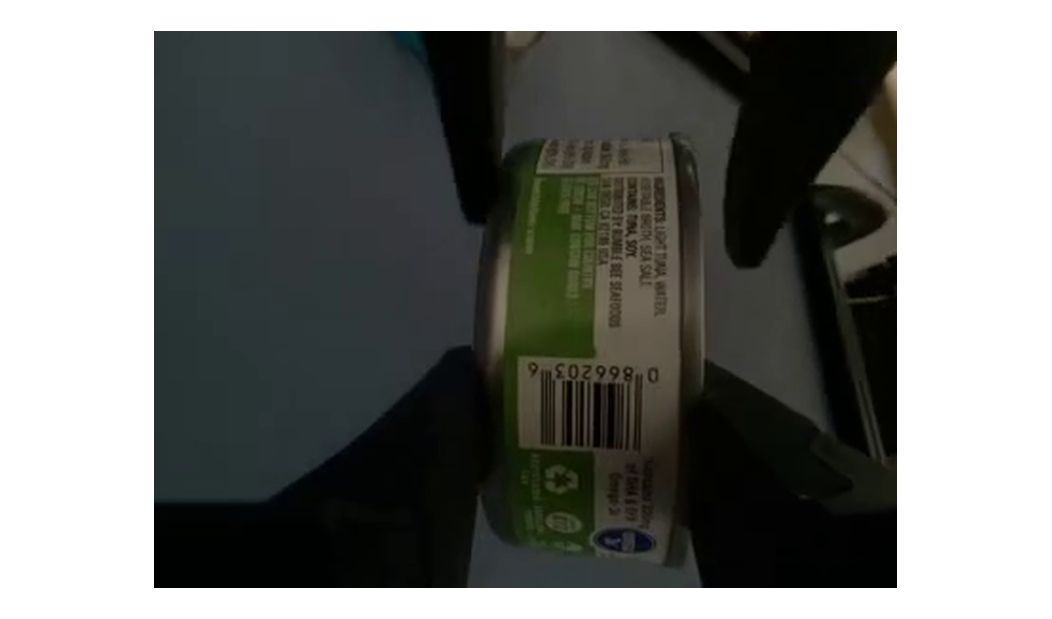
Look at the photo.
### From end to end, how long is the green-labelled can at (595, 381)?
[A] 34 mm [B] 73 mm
B

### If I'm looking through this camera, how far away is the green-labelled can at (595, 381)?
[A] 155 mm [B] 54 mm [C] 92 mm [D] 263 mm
C

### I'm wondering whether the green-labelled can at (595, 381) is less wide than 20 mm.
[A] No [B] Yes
A

